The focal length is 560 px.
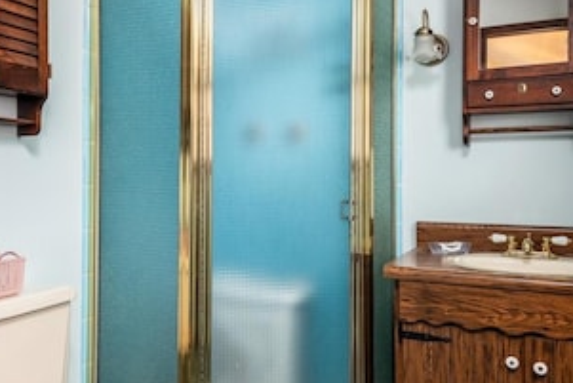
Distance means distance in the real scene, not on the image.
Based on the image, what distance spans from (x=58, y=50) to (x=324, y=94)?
92cm

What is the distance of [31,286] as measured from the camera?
1.73 m

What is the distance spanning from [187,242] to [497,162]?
1.29 meters

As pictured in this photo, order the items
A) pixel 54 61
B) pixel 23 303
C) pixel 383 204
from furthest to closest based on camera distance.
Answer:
pixel 383 204, pixel 54 61, pixel 23 303

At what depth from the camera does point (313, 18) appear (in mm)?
1960

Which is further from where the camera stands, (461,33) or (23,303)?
(461,33)

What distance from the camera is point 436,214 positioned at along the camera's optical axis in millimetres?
2417

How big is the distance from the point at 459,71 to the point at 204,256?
131 centimetres

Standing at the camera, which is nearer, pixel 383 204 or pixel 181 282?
pixel 181 282

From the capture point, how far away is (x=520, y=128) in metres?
2.29

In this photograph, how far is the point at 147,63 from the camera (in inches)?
74.1

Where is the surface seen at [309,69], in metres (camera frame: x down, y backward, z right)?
(-0.42, -1.95, 0.07)

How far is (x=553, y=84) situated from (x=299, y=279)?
119cm

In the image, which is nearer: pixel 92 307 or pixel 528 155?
pixel 92 307

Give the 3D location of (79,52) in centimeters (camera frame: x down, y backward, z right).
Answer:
(-49, -191, -74)

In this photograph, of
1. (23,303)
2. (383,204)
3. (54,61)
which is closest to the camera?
(23,303)

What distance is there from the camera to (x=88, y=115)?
1.95m

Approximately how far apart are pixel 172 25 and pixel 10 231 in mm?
846

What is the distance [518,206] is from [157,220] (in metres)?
1.41

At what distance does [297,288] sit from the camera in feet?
6.43

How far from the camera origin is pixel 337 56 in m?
2.00

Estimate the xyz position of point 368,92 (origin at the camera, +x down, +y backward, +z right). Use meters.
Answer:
(-0.35, -2.02, 0.28)

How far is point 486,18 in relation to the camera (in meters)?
2.31
